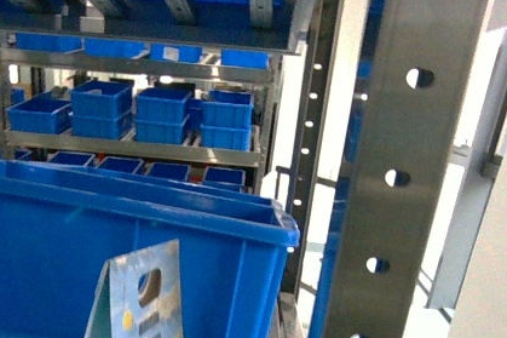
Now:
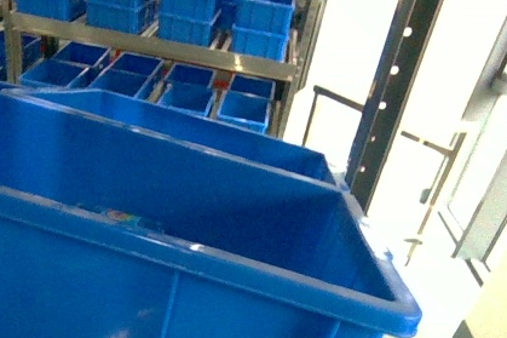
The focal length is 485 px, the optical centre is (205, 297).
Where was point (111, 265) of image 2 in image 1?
[95, 221]
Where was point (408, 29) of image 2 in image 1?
[314, 94]
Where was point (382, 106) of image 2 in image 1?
[305, 150]
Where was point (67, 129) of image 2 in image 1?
[61, 183]
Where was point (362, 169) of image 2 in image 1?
[298, 201]
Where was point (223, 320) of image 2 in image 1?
hidden
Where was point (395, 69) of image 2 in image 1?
[309, 123]
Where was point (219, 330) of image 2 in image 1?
hidden
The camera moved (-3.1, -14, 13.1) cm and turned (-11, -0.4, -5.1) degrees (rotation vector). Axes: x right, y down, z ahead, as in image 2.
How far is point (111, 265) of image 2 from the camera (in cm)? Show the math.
In image 1: (95, 221)
Lens distortion: small
With the camera's turn undone = (95, 221) rotated by (11, 0.4, 5.1) degrees = (105, 112)
Shift in y = 112 - 265 = -153 px
Pixels from centre = 112 - 297 = -185 px
Depth = (focal length * move down - pixels from centre * move ahead) / shift = (485 * (-14) - (-185) * 13.1) / (-153) = (-6790 - (-2423.5)) / (-153) = -4366.5 / (-153) = 28.5 cm
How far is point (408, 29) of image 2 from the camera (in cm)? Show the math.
In image 1: (314, 94)
Lens distortion: small
With the camera's turn undone = (314, 94) rotated by (11, 0.4, 5.1) degrees = (353, -15)
Shift in x = 353 - 408 = -55 px
Pixels from centre = 353 - 205 = 148 px
Depth = (focal length * move right - pixels from centre * move ahead) / shift = (485 * (-3.1) - 148 * 13.1) / (-55) = (-1503.5 - 1938.8) / (-55) = -3442.3 / (-55) = 62.6 cm
